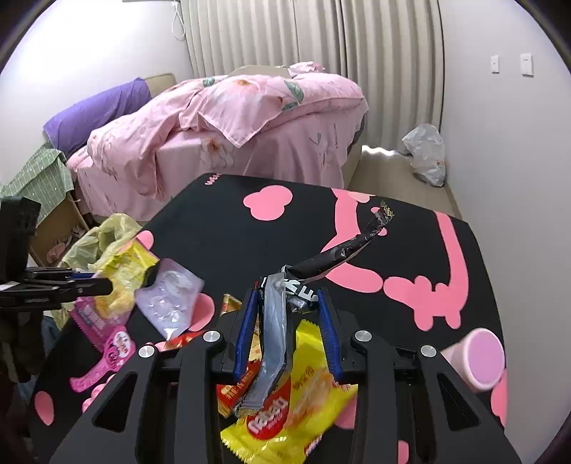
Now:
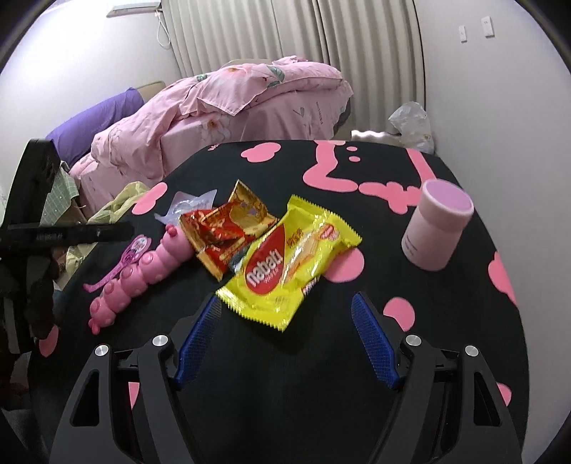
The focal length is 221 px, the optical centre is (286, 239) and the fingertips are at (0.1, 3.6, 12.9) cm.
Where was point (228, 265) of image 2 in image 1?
[229, 405]
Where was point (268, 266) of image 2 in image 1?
[272, 412]
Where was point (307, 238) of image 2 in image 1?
[317, 378]
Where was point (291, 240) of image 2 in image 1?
[298, 383]
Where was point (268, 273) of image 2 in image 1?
[272, 419]
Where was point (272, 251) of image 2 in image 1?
[276, 400]
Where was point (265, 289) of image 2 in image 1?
[268, 435]
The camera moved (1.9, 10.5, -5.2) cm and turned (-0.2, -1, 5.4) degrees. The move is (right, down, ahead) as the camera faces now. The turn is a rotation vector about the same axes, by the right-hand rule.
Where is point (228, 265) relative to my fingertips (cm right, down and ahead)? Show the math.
Same point in image 1: (229, 405)
Lens distortion: too large to triangulate
Depth by eye: about 18.3 cm
Right of the camera = (x - centre x) * depth / focal length = (228 - 286) * 18.3 / 221 = -4.8 cm
Down from the camera = (y - centre y) * depth / focal length = (265 - 239) * 18.3 / 221 = 2.2 cm
From the fingertips = (right, down, depth) - fingertips = (-4.8, 2.2, 18.3) - (0.1, 3.6, 12.9) = (-4.9, -1.4, 5.4) cm
If I closed now, would that point be between the fingertips? no
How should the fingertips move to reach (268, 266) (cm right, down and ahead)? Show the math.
Same point in image 1: (272, 412)
Lens distortion: too large to triangulate
Depth by eye: about 17.4 cm
Right of the camera = (x - centre x) * depth / focal length = (268 - 286) * 17.4 / 221 = -1.4 cm
Down from the camera = (y - centre y) * depth / focal length = (266 - 239) * 17.4 / 221 = 2.1 cm
From the fingertips = (right, down, depth) - fingertips = (-1.4, 2.1, 17.4) - (0.1, 3.6, 12.9) = (-1.5, -1.5, 4.5) cm
If I closed now, would that point be between the fingertips? no
